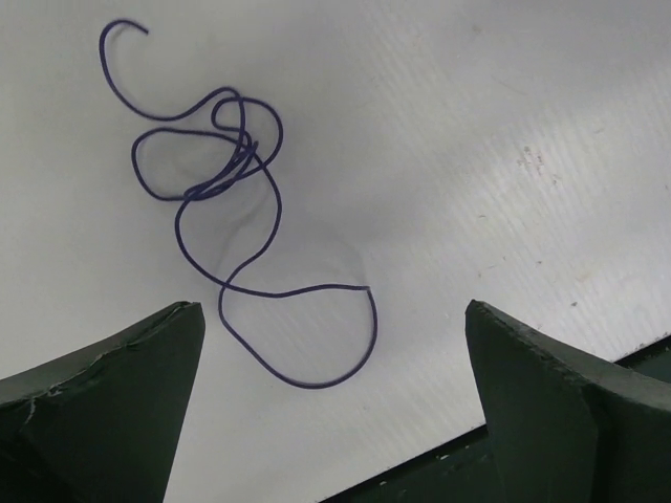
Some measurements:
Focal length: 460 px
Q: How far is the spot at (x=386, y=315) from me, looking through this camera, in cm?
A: ~22.5 cm
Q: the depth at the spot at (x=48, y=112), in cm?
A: ~19.8 cm
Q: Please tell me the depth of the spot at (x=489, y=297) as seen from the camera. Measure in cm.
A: ~21.9 cm
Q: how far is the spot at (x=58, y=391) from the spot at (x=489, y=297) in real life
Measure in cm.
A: ~18.7 cm
